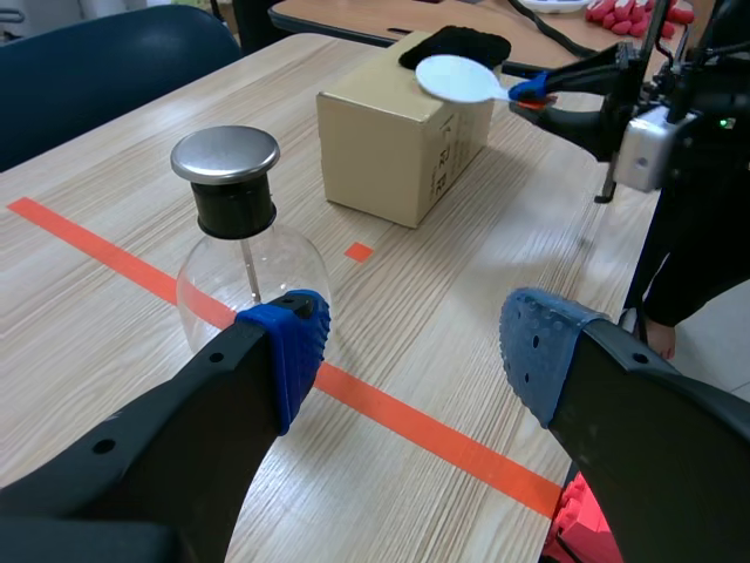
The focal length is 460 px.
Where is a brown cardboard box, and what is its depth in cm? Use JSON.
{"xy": [396, 146], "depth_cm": 36.4}
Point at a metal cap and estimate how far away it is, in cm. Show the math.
Pixel: (223, 155)
Edge pixels: (171, 155), (279, 155)
Span in the image = 279 − 171 = 108 px
Physical span ≈ 4.9 cm
Depth = focal length × physical span / span in the image = 460 × 4.9 / 108 = 20.9 cm
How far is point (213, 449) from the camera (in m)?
0.087
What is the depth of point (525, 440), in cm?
27.8
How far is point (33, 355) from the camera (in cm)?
32.0
